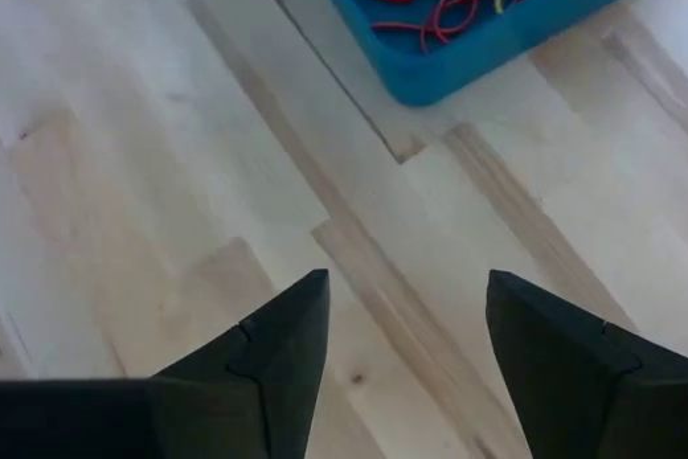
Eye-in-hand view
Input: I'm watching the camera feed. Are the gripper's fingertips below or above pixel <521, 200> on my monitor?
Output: Below.
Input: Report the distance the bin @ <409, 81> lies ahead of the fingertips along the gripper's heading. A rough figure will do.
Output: 4 in.
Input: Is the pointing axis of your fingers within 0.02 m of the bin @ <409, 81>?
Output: No.
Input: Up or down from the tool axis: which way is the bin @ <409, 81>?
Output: Up.
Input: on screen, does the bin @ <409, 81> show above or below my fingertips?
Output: Above.
